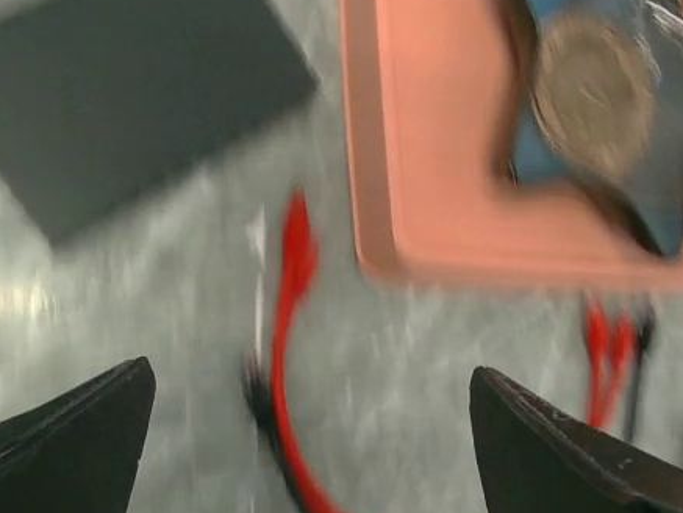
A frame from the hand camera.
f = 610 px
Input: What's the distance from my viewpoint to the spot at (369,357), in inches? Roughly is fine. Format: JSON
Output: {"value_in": 14}
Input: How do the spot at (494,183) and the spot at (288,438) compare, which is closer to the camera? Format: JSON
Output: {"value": "spot at (288,438)"}
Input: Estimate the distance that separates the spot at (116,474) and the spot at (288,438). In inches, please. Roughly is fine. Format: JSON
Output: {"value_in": 7}
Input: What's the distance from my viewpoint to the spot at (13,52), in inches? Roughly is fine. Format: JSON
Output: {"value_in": 11}
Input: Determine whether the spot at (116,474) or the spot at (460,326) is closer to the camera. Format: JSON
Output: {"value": "spot at (116,474)"}
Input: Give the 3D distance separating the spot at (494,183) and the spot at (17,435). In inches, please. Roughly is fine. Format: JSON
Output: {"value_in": 13}
